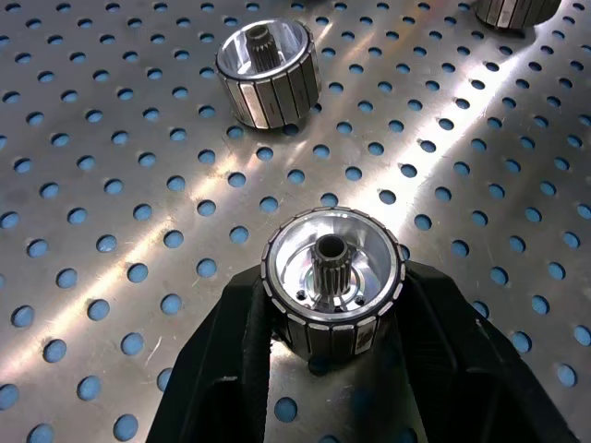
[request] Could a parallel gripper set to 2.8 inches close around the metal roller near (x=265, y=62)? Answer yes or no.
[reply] Yes.
